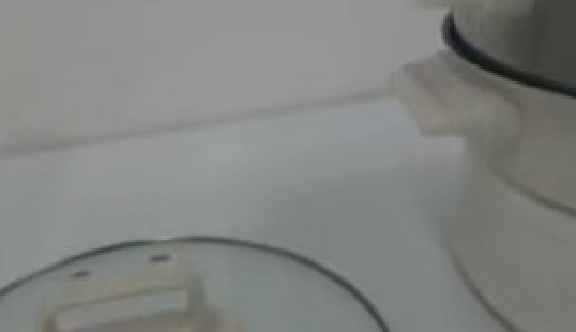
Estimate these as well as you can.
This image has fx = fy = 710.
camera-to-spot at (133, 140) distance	682 mm
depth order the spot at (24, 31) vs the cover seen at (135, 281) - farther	the spot at (24, 31)
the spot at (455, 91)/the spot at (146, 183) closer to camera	the spot at (455, 91)
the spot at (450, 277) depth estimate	453 mm
